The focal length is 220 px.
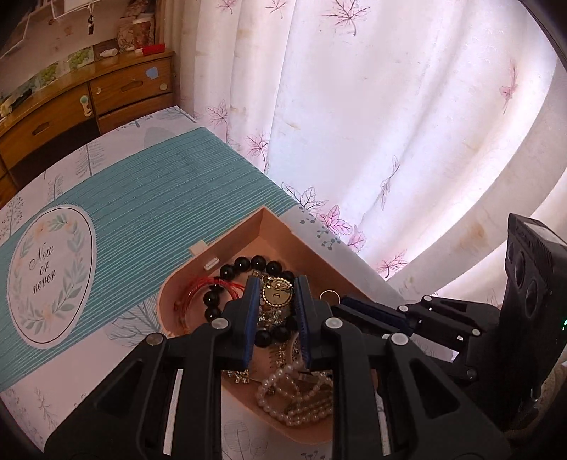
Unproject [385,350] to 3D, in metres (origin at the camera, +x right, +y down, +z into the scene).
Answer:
(0.041, 0.048, 0.064)

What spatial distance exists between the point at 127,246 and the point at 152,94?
2.527 ft

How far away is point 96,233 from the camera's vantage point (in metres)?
0.195

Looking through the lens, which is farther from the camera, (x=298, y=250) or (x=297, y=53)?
(x=297, y=53)

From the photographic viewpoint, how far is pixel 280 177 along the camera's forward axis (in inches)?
16.60

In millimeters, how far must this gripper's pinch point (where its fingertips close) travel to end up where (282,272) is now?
72

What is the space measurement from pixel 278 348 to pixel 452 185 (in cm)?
24.8

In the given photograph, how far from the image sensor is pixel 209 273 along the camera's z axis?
18.8 centimetres

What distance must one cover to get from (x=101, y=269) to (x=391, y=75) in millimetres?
422

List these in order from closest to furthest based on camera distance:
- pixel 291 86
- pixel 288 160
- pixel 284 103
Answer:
1. pixel 291 86
2. pixel 284 103
3. pixel 288 160

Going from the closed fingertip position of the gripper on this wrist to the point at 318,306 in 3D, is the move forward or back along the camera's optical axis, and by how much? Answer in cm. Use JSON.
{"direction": "back", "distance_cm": 3.8}

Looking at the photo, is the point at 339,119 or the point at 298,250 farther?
the point at 339,119

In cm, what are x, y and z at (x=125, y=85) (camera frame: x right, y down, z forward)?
(-56.4, -50.9, 53.6)

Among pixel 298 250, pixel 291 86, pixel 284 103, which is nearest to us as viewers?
pixel 298 250

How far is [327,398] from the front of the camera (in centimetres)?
14.1

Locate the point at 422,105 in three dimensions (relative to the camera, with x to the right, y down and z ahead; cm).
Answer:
(19.1, -15.5, 21.0)

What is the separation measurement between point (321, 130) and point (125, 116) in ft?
2.597

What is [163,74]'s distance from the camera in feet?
2.008

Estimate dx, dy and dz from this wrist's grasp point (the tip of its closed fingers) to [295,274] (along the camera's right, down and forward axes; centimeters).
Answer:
(1.7, 1.7, 8.3)

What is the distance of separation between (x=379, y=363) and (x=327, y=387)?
11.9cm

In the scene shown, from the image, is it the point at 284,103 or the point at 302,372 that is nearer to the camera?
the point at 302,372

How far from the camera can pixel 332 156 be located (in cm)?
33.9

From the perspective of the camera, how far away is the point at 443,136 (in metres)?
0.168

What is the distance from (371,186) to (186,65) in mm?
671

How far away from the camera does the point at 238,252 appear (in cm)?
21.6

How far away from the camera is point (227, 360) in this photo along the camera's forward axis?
0.067m

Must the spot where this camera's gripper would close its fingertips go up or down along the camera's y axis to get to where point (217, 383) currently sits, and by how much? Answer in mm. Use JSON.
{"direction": "down", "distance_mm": 18}
